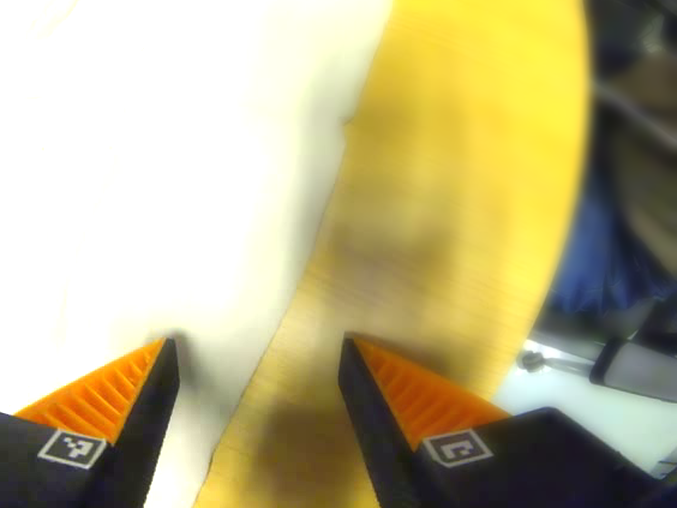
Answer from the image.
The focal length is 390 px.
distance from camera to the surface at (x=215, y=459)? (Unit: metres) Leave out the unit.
0.15

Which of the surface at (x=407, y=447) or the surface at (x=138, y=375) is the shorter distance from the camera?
surface at (x=407, y=447)

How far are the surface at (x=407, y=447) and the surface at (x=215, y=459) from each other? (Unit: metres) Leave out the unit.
0.11

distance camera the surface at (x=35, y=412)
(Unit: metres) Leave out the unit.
0.08

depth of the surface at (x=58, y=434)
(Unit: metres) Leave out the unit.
0.06

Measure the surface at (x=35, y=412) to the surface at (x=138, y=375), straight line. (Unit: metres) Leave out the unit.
0.04

